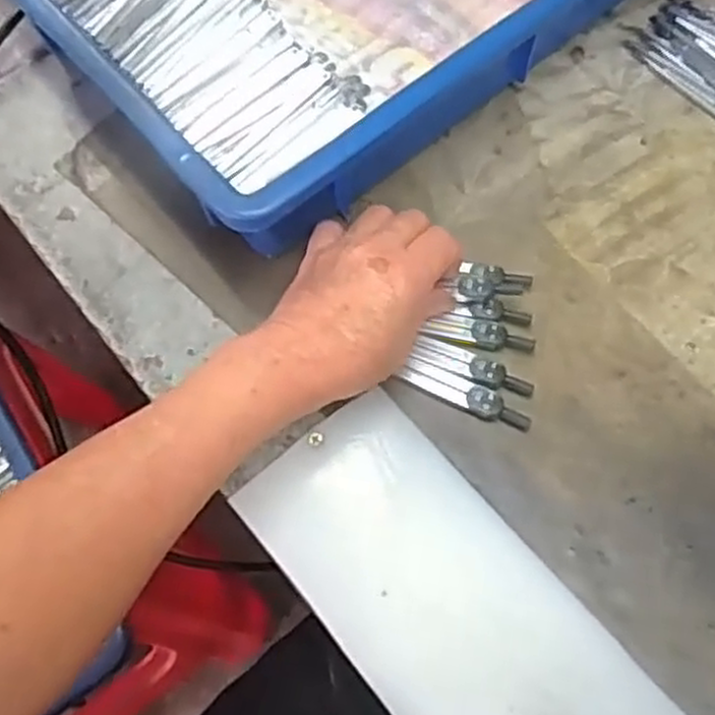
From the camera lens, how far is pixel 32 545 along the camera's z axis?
288 millimetres

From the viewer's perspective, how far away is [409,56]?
496mm

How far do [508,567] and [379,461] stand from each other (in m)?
0.077

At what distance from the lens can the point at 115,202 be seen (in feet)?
1.551

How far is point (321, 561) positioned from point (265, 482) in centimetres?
4.7

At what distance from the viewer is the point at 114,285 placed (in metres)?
0.452

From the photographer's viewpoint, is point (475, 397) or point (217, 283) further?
point (217, 283)

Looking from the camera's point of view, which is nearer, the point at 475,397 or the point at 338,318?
the point at 338,318

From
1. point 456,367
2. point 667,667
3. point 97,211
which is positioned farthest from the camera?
point 97,211

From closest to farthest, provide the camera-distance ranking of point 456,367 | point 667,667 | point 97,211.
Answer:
point 667,667, point 456,367, point 97,211

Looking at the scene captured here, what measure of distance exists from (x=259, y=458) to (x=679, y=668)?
21.6 centimetres

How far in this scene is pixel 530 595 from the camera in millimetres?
367

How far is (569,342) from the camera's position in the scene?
426 mm

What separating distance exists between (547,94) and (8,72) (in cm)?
35.4

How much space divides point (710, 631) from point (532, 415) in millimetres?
125

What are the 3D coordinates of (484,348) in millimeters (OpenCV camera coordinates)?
(68, -6, 420)

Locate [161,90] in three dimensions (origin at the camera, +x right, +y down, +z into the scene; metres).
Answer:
(-0.113, -0.155, 0.444)

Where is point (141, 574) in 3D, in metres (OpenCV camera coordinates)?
(-0.085, 0.084, 0.327)

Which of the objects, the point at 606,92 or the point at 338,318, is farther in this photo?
the point at 606,92

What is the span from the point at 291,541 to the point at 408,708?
0.087 m

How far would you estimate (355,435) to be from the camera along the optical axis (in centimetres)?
40.1

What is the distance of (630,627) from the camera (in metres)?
0.369

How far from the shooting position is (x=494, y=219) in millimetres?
457
